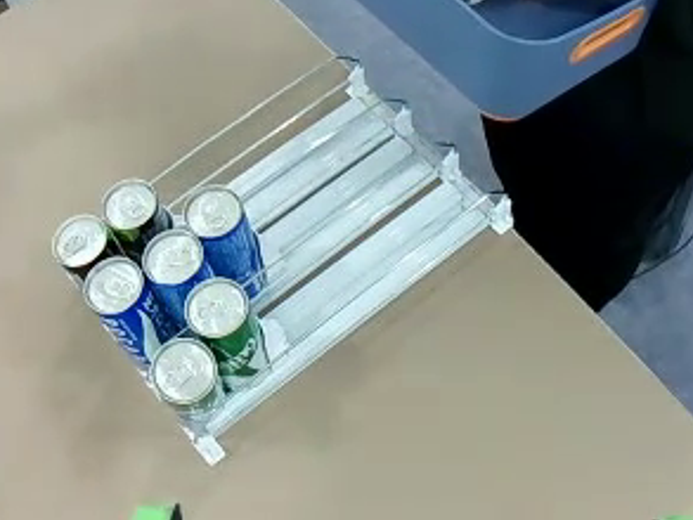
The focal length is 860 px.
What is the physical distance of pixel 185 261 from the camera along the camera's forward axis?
689mm

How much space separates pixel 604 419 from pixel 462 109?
1.363 metres

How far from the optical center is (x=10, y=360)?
817mm

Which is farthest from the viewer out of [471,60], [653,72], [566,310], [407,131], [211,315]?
[407,131]

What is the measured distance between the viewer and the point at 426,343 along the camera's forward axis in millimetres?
791

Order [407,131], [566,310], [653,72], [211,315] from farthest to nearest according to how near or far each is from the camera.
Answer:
[407,131], [566,310], [653,72], [211,315]

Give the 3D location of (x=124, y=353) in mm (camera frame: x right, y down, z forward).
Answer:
(-219, 90, 812)

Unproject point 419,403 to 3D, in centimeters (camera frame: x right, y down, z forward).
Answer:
(6.6, 13.0, 76.4)

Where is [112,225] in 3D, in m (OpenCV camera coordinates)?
(-0.209, -0.031, 0.738)

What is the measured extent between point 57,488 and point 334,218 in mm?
380

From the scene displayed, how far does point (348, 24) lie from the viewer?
2153mm

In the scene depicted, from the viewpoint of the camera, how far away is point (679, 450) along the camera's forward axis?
2.369 ft

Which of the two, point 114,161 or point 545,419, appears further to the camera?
point 114,161

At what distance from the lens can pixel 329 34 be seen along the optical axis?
2142 mm

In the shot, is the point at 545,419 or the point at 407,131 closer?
the point at 545,419

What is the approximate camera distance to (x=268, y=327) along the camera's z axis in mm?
805

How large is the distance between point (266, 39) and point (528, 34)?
39.3 centimetres

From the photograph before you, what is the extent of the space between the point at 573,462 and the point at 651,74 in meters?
0.358

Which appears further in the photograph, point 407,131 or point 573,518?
point 407,131

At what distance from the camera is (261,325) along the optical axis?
0.731 meters

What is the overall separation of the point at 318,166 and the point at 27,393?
37.8 cm

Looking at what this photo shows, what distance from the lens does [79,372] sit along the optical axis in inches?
31.69

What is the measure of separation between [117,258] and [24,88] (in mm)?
413
